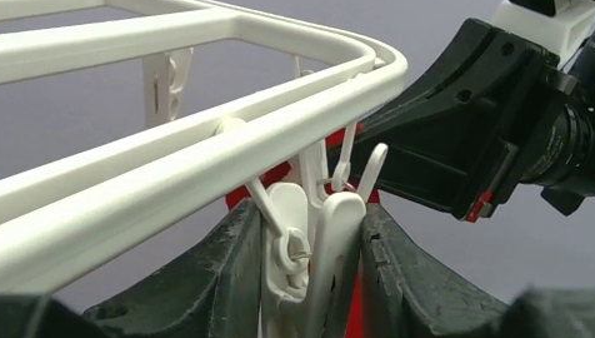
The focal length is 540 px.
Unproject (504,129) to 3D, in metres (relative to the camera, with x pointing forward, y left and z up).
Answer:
(0.280, -0.109, 0.021)

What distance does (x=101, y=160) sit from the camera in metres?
0.099

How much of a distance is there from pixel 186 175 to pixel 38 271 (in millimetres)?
31

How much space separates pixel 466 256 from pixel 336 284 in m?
0.632

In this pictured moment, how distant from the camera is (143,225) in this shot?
0.094 metres

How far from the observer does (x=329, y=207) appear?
0.412 feet

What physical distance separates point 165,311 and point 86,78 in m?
0.613

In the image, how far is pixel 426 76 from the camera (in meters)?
0.295

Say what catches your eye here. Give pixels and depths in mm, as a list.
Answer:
- white clip (309, 282): 128 mm

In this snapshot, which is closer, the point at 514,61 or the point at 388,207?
the point at 514,61

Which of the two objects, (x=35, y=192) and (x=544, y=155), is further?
(x=544, y=155)

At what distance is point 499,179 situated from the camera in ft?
0.938

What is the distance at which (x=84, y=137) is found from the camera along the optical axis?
657 mm

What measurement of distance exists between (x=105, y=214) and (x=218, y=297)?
0.022 meters

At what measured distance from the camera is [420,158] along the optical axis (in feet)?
0.934

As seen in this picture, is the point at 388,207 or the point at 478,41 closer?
the point at 478,41

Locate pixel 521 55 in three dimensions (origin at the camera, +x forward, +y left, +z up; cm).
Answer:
(26.3, -11.2, 5.6)

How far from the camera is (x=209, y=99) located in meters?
0.640
